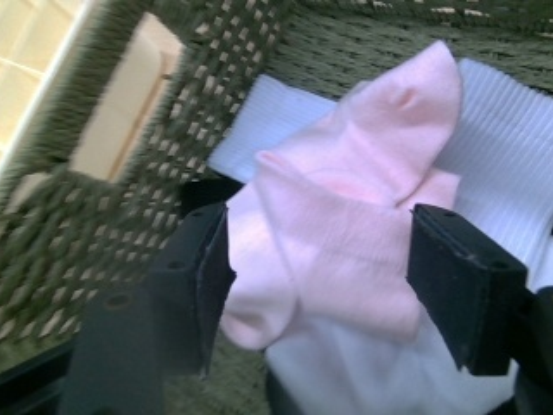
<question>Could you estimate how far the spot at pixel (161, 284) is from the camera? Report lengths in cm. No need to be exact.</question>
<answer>7</answer>
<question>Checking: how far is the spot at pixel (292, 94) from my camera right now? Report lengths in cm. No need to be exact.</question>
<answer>23</answer>
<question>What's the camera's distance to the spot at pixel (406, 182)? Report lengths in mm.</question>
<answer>135</answer>
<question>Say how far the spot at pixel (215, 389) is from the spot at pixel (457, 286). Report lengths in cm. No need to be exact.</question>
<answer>18</answer>
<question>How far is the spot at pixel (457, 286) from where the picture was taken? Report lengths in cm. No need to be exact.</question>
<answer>7</answer>
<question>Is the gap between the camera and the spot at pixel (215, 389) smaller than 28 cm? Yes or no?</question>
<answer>yes</answer>
